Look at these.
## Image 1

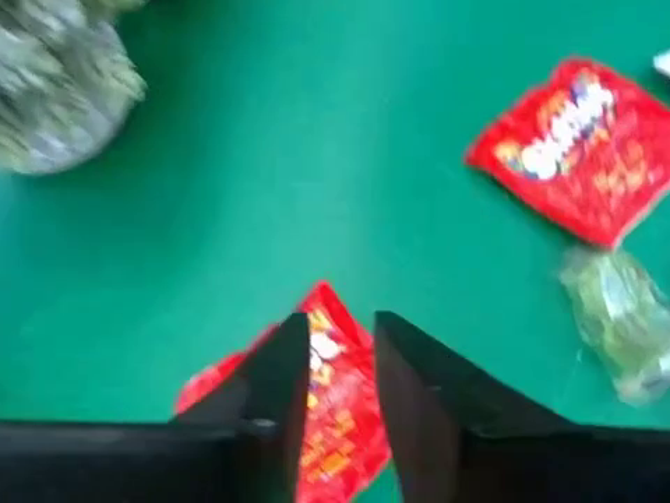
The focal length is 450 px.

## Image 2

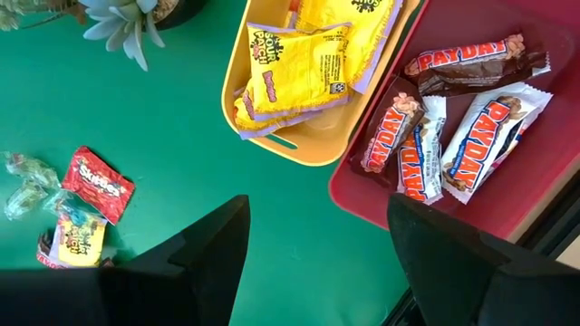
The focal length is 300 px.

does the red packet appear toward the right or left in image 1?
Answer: right
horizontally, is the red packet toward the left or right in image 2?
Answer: left
